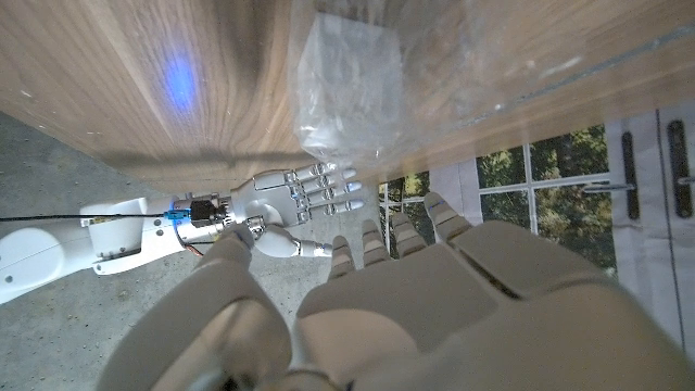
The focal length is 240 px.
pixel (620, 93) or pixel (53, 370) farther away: Pixel (53, 370)
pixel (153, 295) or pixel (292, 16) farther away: Pixel (153, 295)
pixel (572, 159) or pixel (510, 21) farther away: Pixel (572, 159)
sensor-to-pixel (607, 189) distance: 0.397 meters
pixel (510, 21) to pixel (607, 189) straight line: 0.422 meters
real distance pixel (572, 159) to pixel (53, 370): 1.239 meters
